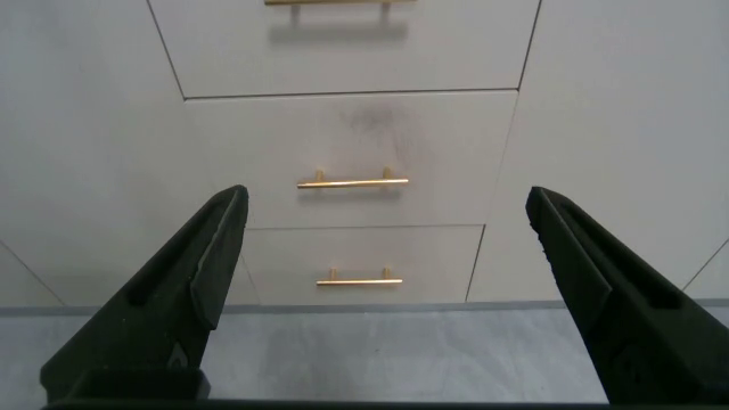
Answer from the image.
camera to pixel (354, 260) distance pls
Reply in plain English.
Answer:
The depth at pixel (354, 260) is 65.5 centimeters.
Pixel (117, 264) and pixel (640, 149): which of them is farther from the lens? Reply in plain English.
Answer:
Of pixel (117, 264) and pixel (640, 149), the more remote from the camera is pixel (117, 264).
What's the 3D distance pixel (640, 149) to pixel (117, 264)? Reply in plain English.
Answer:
Taking depth into account, pixel (640, 149) and pixel (117, 264) are 85.5 centimeters apart.
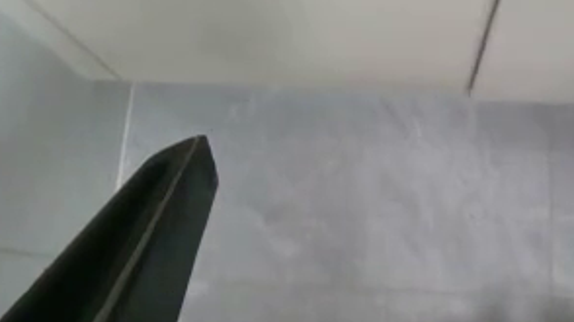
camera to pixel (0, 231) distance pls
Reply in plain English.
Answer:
The depth at pixel (0, 231) is 64.6 centimeters.
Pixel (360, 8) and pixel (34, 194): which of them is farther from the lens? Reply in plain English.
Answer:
Of pixel (360, 8) and pixel (34, 194), the more remote from the camera is pixel (34, 194).
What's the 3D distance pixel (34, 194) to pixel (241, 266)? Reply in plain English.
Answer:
Taking depth into account, pixel (34, 194) and pixel (241, 266) are 25.4 centimeters apart.
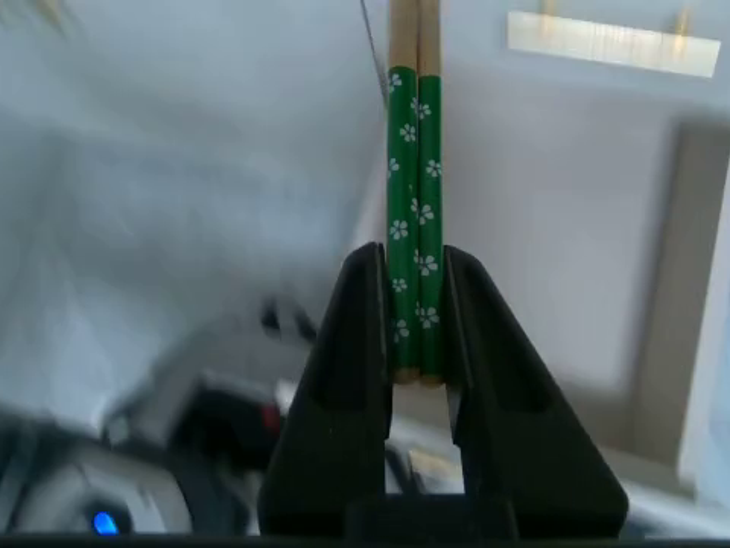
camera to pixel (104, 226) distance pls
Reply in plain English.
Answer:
The depth at pixel (104, 226) is 113.6 centimeters.
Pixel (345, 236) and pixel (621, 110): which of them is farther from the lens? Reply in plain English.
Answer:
Of pixel (345, 236) and pixel (621, 110), the more remote from the camera is pixel (345, 236).
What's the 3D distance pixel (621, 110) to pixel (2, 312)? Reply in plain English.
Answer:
Taking depth into account, pixel (621, 110) and pixel (2, 312) are 129.8 centimeters apart.
